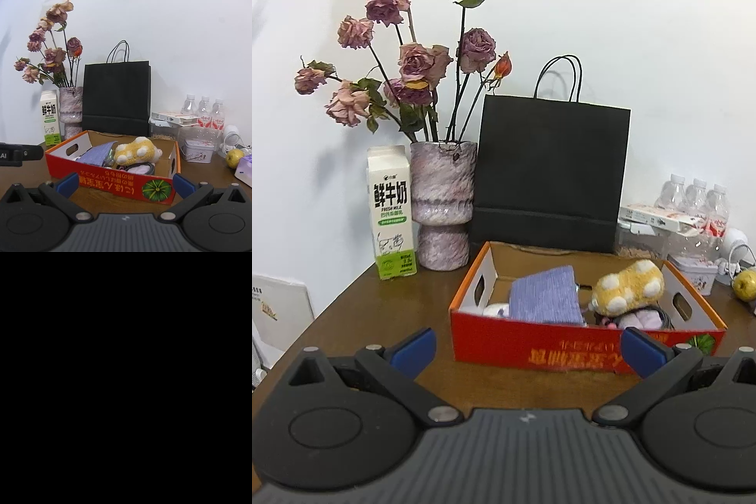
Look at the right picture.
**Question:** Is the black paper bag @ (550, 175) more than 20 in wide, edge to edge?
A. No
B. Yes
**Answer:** A

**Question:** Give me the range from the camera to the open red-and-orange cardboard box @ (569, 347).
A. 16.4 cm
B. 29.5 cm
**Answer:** B

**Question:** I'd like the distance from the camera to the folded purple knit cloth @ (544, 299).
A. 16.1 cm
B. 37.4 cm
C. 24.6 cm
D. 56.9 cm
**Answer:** B

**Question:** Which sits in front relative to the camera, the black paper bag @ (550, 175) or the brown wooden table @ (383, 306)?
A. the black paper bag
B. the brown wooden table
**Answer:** B

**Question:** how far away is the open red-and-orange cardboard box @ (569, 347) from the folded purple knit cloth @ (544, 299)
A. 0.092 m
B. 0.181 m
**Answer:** A

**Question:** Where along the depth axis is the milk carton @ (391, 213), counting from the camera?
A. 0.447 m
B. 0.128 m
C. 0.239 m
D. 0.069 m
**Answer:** A

